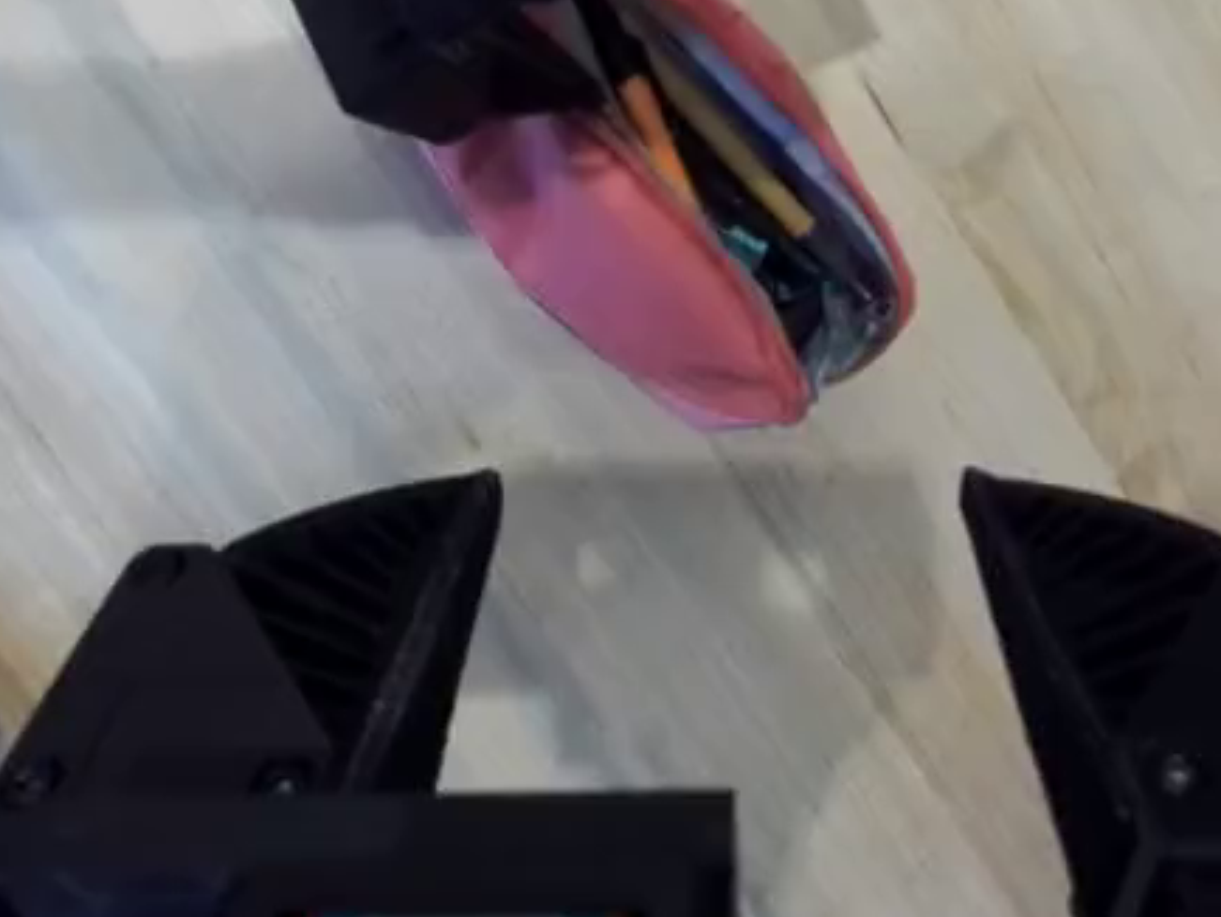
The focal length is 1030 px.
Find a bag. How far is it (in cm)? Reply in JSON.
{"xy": [735, 296], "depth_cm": 32.9}
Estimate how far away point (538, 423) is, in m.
0.402
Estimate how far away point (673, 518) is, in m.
0.409
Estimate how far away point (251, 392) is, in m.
0.387
